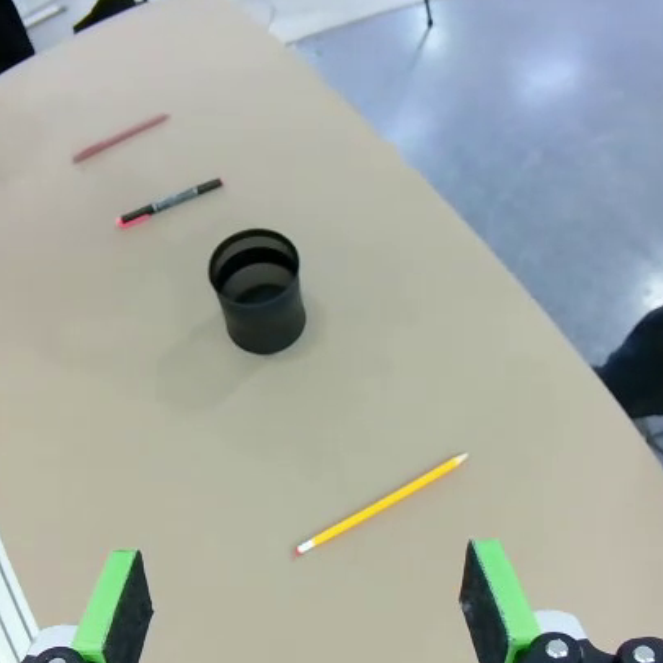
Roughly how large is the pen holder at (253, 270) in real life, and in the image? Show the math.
Real size ≈ 11.9 cm
Opposite edges: (249, 231), (263, 353)
Size in the image = √((263 − 249)² + (353 − 231)²) = 123 px
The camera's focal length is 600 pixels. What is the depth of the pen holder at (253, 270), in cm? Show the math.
Depth = focal length × real size ÷ size in the image = 600 × 11.9 ÷ 123 = 58.0 cm
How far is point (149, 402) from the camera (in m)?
0.583
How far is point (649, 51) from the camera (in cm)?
211.0
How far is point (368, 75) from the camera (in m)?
2.065
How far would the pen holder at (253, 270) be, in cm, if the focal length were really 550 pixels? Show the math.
Depth = focal length × real size ÷ size in the image = 550 × 11.9 ÷ 123 = 53.2 cm
